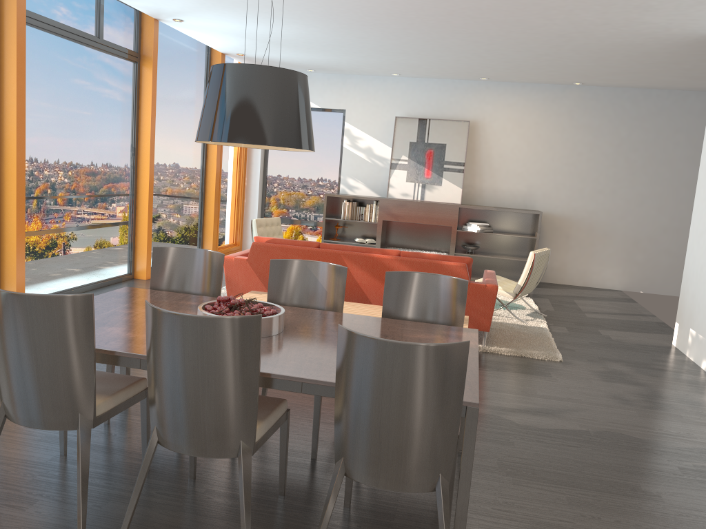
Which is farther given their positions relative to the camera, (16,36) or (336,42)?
(336,42)

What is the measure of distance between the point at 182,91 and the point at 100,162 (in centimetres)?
213

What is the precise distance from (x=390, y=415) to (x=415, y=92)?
8612mm

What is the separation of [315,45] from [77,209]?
3680mm

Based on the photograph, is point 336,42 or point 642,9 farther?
point 336,42

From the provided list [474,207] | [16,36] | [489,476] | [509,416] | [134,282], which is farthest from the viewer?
[474,207]

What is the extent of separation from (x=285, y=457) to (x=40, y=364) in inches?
44.3

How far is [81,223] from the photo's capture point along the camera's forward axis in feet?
21.6

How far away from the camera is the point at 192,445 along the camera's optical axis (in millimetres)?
2347

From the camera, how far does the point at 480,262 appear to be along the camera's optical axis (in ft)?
32.8

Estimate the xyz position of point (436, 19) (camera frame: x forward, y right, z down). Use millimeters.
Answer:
(6292, 855, -2467)

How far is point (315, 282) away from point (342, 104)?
7126 millimetres

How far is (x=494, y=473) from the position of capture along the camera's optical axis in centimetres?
324

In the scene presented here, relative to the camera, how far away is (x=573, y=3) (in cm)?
540

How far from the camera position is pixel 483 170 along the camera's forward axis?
32.7 ft

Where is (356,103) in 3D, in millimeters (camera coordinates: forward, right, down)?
(10251, 64, -2610)

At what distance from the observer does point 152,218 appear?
7.64m

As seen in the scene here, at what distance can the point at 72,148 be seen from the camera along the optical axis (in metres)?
6.32

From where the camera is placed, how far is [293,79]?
8.96 feet

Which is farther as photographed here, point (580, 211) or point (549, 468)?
point (580, 211)

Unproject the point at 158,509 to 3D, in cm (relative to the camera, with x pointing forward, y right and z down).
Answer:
(266, -84, 109)

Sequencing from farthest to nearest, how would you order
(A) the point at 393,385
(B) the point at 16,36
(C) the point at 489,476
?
(B) the point at 16,36
(C) the point at 489,476
(A) the point at 393,385

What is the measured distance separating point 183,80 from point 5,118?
11.5 ft
